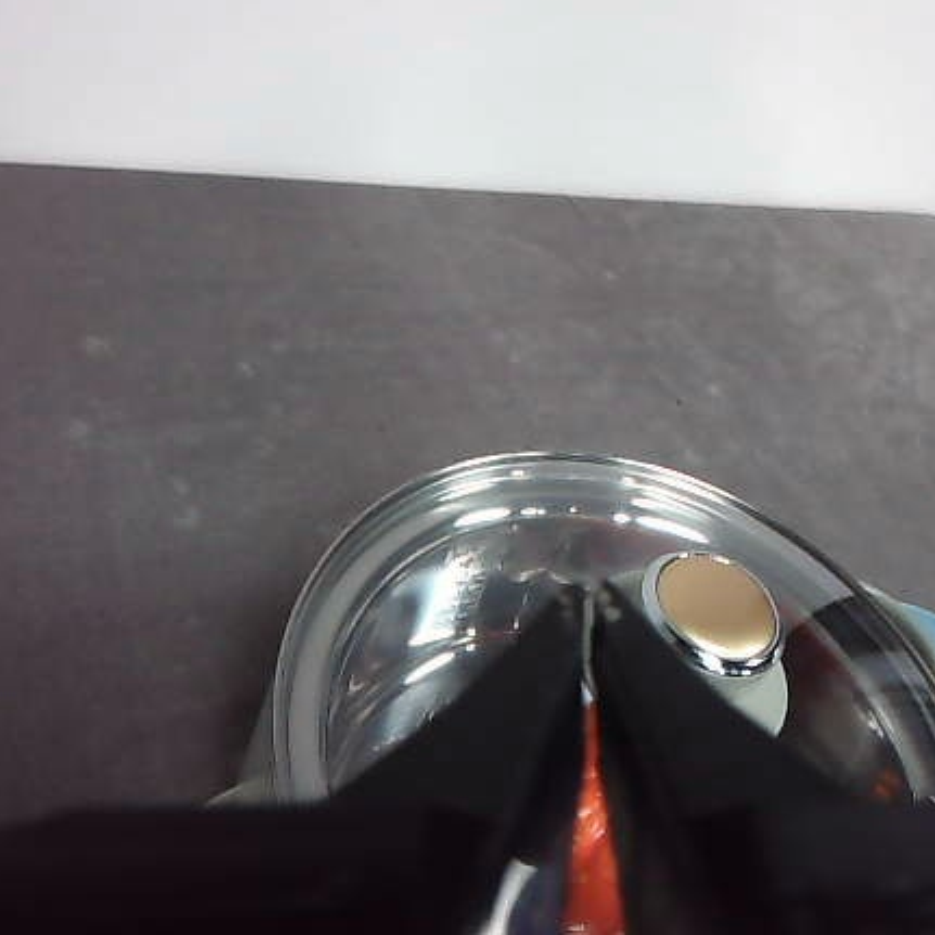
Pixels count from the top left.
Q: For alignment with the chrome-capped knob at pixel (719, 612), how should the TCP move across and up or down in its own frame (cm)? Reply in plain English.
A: The alignment correction needed for the chrome-capped knob at pixel (719, 612) in gripper coordinates is 3.7 cm right and 8.1 cm down.
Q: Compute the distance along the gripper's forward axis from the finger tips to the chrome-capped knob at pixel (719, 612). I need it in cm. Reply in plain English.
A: The fingertips would draw even with the chrome-capped knob at pixel (719, 612) after a forward move of 13.1 cm.
